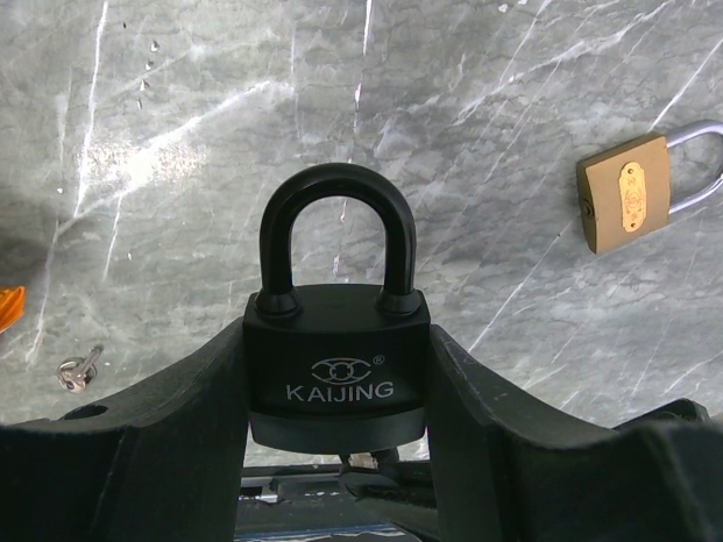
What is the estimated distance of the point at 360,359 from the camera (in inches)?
4.99

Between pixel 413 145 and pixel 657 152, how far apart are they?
0.487 ft

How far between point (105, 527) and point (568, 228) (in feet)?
1.020

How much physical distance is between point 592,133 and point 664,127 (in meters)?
0.048

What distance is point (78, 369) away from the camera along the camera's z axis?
307 mm

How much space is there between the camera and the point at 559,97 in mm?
261

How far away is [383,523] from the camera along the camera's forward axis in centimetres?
46.1

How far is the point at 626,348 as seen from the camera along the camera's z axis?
382mm

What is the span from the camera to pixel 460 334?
13.60 inches

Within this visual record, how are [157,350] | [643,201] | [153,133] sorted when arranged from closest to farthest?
[153,133] < [643,201] < [157,350]

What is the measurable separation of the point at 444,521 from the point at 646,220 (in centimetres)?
26.8

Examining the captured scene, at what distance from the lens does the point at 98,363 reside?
0.311 meters

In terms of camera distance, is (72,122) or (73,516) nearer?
(73,516)

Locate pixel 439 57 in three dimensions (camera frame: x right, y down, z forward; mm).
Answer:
(41, -113, 241)

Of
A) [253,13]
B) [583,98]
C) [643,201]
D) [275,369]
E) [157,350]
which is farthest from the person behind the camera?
[157,350]

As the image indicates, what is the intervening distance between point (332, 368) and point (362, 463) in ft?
0.244

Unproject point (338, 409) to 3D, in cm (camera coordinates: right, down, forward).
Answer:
(-0.7, 4.0, 13.2)

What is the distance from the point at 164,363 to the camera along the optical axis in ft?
1.044

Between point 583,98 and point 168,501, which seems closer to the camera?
point 168,501

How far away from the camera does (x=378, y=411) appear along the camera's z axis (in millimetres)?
133

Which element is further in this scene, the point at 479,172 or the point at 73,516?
the point at 479,172

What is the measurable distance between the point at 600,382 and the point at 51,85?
1.465 feet

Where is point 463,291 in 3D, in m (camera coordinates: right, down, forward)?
(0.073, 0.015, 0.324)
